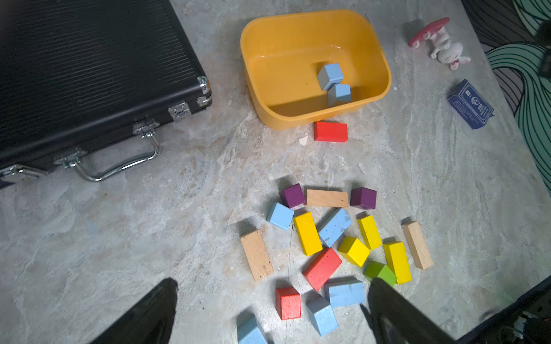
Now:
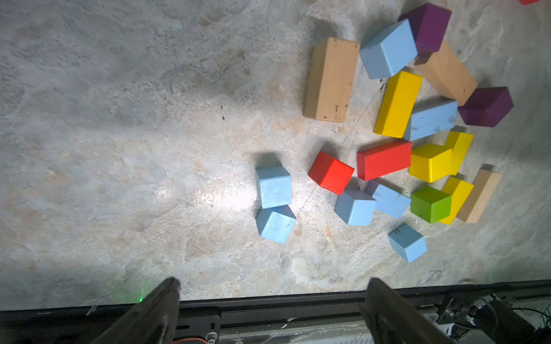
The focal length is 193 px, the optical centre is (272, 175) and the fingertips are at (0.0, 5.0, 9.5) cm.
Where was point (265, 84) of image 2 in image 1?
[221, 272]
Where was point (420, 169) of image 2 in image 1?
[349, 259]
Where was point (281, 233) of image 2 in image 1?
out of view
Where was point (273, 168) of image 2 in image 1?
[246, 324]
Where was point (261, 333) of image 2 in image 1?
out of view
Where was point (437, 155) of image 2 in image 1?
[351, 246]
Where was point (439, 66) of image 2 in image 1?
[315, 200]
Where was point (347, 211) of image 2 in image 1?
[316, 324]
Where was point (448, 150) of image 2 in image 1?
[356, 239]
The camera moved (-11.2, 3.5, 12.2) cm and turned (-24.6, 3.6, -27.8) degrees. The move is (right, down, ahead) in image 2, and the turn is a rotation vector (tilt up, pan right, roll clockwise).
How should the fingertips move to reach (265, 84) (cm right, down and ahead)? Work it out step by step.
In image 1: (221, 272)
Lens distortion: small
With the camera's turn undone = (221, 272) rotated by (24.6, -3.6, 27.8) degrees = (195, 151)
Shift in x = 195 - 265 = -70 px
Pixels from centre = 195 - 272 = -77 px
Depth = (focal length * move right - pixels from centre * move ahead) / shift = (193 * (-11.2) - (-77) * 12.2) / (-70) = (-2161.6 - (-939.4)) / (-70) = -1222.2 / (-70) = 17.5 cm
Right of the camera ≈ -0.6 cm
Down from the camera ≈ -7.7 cm
From the fingertips = (right, down, depth) - fingertips = (-0.6, -7.7, 17.5) - (0.0, 5.0, 9.5) = (-0.6, -12.7, 8.0) cm
Between the fingers? no
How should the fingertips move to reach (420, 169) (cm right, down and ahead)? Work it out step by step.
In image 1: (349, 259)
Lens distortion: small
With the camera's turn undone = (349, 259) rotated by (24.6, -3.6, 27.8) degrees = (305, 193)
Shift in x = 305 - 420 = -115 px
Pixels from centre = 305 - 272 = 33 px
Depth = (focal length * move right - pixels from centre * move ahead) / shift = (193 * (-11.2) - 33 * 12.2) / (-115) = (-2161.6 - 402.6) / (-115) = -2564.2 / (-115) = 22.3 cm
Right of the camera = (x - centre x) * depth / focal length = (420 - 272) * 22.3 / 193 = 17.1 cm
Down from the camera = (y - centre y) * depth / focal length = (169 - 175) * 22.3 / 193 = -0.7 cm
From the fingertips = (right, down, depth) - fingertips = (17.1, -0.7, 22.3) - (0.0, 5.0, 9.5) = (17.1, -5.7, 12.8) cm
Between the fingers? no
